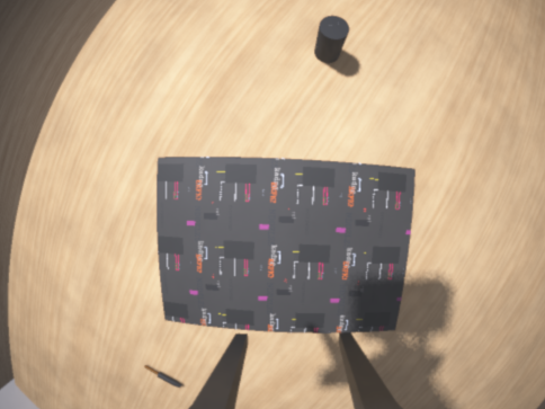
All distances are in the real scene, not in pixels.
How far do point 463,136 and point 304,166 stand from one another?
0.535 feet

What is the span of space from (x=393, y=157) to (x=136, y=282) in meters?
0.268

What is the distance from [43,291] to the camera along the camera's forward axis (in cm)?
25.1

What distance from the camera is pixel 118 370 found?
0.251 metres

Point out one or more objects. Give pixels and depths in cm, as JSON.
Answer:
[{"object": "cylinder", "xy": [330, 38], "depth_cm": 16.8}, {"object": "book", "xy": [283, 242], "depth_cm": 19.6}, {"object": "plug", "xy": [164, 378], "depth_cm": 23.8}]

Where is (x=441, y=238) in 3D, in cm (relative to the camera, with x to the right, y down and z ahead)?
(15.8, 3.1, 21.5)

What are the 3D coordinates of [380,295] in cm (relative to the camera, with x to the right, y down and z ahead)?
(8.5, 7.3, 19.4)

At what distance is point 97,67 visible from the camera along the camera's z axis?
22.5 cm

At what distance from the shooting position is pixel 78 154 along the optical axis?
23.3cm

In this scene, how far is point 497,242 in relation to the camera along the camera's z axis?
211 millimetres

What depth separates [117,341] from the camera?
247 mm

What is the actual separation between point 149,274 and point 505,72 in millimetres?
436

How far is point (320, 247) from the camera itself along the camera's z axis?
0.194m

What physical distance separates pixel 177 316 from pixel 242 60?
0.228m

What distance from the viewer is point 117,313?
24.3 cm
